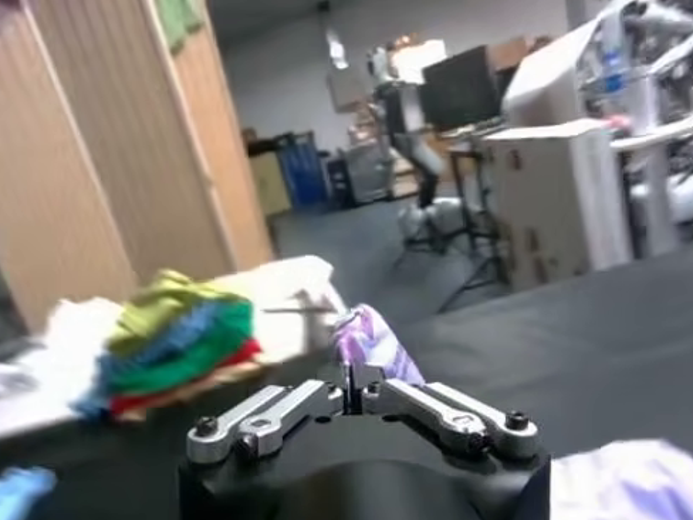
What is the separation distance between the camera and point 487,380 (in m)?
0.59

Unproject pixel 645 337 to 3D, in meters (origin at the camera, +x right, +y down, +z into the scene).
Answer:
(0.350, 0.091, 0.557)

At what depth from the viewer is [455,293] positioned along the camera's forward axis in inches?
124.33

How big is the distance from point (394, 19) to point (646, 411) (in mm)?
7053

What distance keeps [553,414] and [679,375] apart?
0.13m

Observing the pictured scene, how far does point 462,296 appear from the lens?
3103mm

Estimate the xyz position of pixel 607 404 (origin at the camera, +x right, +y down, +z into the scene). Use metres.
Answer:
(0.260, 0.144, 0.473)

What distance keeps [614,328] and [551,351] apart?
0.08 m

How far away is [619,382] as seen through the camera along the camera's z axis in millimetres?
497

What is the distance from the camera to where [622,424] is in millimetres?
441

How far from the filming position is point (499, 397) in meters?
0.55

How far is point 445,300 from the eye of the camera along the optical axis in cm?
312.8

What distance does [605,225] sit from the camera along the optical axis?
5.048ft

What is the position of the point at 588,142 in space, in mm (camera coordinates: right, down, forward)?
(753, -365, 1478)

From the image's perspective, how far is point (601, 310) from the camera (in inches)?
25.71
